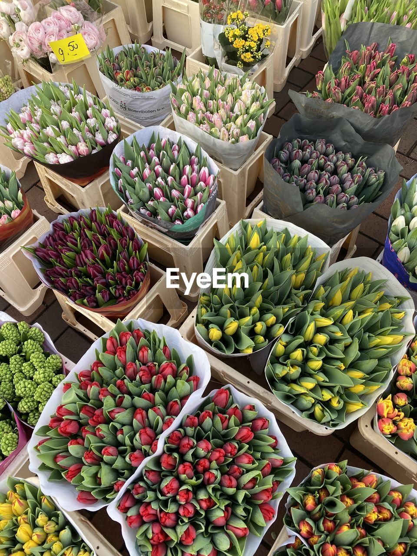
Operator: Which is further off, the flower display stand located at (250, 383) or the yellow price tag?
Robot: the yellow price tag
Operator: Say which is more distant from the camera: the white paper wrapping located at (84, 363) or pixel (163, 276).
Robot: pixel (163, 276)
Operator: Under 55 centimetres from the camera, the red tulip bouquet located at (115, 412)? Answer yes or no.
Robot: no
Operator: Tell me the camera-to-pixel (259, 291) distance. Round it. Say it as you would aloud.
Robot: one hundred eighteen centimetres
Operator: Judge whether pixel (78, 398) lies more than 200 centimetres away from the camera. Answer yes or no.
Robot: no
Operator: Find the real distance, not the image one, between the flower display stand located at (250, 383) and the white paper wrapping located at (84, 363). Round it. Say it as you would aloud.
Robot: thirty-seven centimetres
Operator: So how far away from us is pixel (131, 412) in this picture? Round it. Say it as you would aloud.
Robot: one hundred six centimetres
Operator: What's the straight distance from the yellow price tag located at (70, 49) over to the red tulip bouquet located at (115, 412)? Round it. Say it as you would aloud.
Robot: one hundred seventeen centimetres
